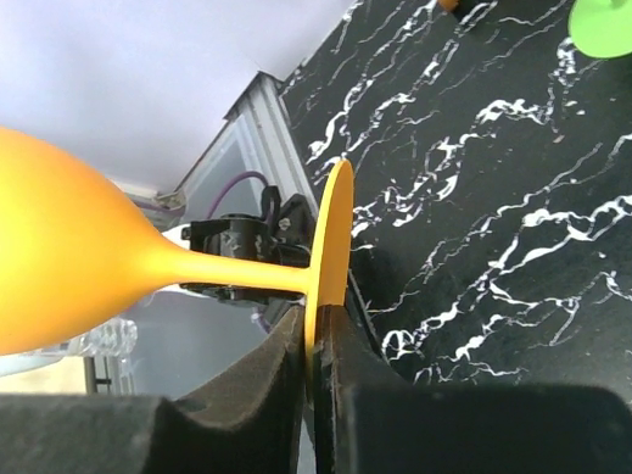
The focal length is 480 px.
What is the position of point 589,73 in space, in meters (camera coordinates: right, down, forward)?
(0.209, -0.124, 0.358)

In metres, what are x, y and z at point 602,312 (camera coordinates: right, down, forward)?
(0.200, 0.053, 0.321)

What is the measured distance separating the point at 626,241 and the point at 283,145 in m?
0.420

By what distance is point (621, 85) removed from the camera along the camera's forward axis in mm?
340

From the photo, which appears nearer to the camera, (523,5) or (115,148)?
(523,5)

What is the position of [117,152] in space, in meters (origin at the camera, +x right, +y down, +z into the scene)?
(-0.294, -0.124, 0.731)

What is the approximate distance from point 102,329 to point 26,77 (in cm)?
41.0

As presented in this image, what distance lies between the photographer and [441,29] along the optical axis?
0.471 metres

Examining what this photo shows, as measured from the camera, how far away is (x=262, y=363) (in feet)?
0.310

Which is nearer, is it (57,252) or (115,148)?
(57,252)

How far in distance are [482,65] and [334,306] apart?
0.367 metres

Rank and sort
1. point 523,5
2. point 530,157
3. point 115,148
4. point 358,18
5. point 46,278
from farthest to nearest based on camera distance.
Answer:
1. point 115,148
2. point 358,18
3. point 523,5
4. point 530,157
5. point 46,278

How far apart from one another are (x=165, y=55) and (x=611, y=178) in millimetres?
530

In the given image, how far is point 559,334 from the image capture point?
339 mm

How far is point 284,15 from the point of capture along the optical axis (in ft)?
2.042

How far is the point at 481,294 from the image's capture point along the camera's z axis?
390mm

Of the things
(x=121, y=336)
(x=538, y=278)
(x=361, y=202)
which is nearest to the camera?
(x=538, y=278)

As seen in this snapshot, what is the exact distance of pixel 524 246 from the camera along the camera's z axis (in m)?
0.371

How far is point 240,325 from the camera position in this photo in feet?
2.073

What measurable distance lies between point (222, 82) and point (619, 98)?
1.644ft

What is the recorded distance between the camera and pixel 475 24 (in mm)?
443

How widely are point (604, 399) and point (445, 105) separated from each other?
1.483 feet

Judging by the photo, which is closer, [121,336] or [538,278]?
[538,278]
